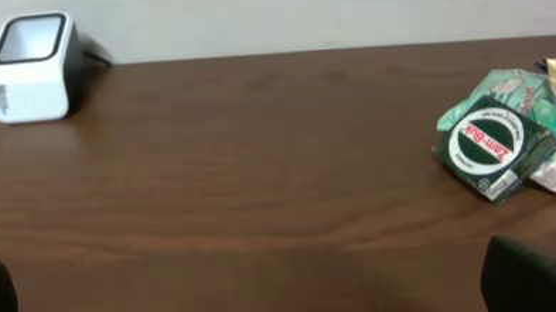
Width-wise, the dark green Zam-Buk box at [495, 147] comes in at 64 millimetres.
